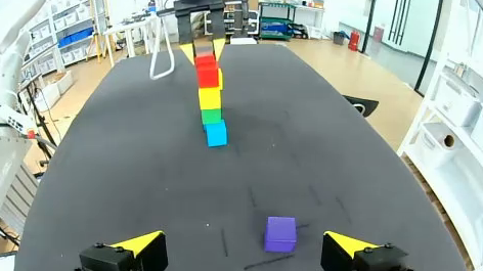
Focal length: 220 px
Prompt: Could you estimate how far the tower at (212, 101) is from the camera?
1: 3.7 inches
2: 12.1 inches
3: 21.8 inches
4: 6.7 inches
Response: 2: 12.1 inches

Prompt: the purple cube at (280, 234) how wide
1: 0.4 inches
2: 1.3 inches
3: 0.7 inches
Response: 2: 1.3 inches

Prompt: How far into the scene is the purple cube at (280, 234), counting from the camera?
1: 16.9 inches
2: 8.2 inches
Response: 2: 8.2 inches

